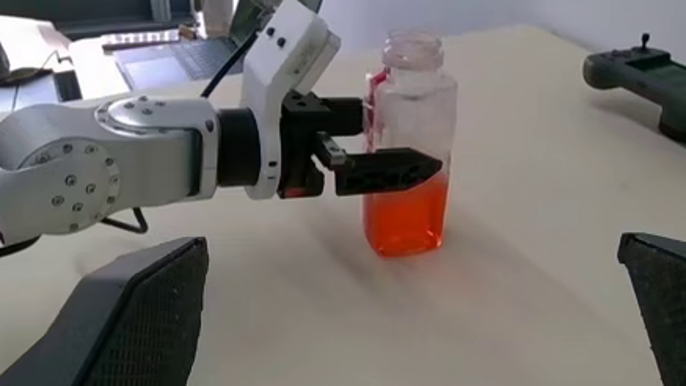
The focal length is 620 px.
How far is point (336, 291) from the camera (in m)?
0.408
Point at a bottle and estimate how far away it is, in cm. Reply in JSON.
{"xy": [412, 102], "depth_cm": 37.4}
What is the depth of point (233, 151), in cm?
34.8
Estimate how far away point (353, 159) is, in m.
0.365
